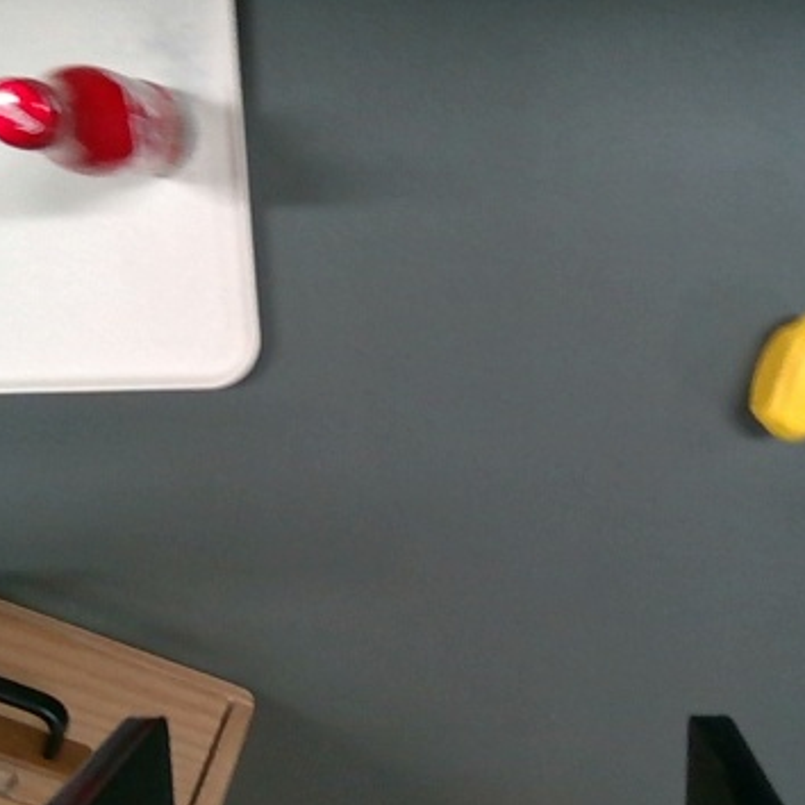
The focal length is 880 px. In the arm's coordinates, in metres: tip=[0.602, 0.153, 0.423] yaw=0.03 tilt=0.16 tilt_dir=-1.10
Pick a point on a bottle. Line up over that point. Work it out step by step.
Bottle: at (103, 123)
Going straight down, the gripper lands at: (415, 336)
Offset right in the image ≈ -0.137 m
Offset up in the image ≈ 0.125 m
Image right, in the arm's axes = (cos(yaw), sin(yaw)) = (cos(0.03), sin(0.03)) = (1.000, 0.030)
Image up, in the arm's axes = (-sin(yaw), cos(yaw)) = (-0.030, 1.000)
Move = offset right · image right + offset up · image up = -0.137 · (1.000, 0.030) + 0.125 · (-0.030, 1.000) = (-0.141, 0.121) m
Goal = tip + move = (0.602, 0.153) + (-0.141, 0.121) = (0.461, 0.274) m
Distance to move = √((-0.141)² + 0.121²) = 0.186 m
Lined up already (within 0.02 m)? 0.186 ≥ 0.02, so no
